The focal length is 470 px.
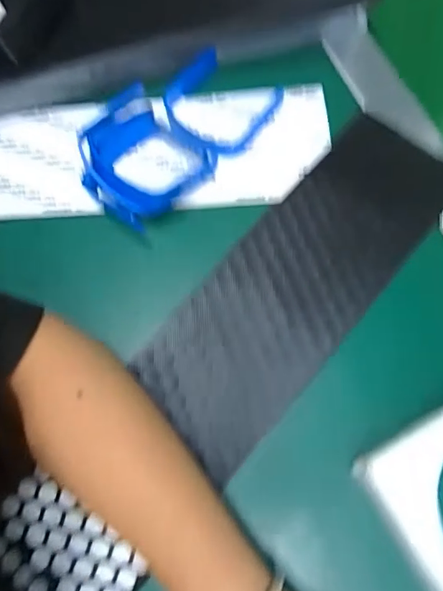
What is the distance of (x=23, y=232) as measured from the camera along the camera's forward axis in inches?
14.09

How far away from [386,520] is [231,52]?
1.213 feet

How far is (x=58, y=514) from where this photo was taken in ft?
0.950

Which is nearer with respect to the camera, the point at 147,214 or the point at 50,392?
the point at 50,392

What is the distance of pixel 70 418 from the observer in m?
0.255

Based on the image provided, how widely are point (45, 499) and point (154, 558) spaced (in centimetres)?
9.1

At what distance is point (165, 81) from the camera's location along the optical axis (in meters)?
0.382

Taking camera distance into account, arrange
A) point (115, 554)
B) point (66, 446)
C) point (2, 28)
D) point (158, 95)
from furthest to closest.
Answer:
1. point (158, 95)
2. point (2, 28)
3. point (115, 554)
4. point (66, 446)

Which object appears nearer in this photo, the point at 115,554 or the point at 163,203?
the point at 115,554

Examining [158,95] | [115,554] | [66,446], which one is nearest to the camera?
[66,446]

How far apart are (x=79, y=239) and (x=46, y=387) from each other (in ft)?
0.444

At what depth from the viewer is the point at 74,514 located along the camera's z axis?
0.290 m

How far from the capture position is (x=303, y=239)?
34.1 cm

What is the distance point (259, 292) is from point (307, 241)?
5.4 centimetres

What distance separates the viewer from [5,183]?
0.365 metres

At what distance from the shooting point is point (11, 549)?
0.933 feet

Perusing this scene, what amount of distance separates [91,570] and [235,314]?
18.1 centimetres

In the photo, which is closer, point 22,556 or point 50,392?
point 50,392

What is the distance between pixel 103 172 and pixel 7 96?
0.111 metres

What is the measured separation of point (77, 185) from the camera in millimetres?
363

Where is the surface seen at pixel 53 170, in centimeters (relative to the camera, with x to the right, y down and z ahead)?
(-13.4, -9.9, 37.0)

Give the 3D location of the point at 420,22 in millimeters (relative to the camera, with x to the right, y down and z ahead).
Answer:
(310, -425, 724)

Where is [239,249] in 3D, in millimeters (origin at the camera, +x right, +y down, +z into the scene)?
(13, -33, 337)
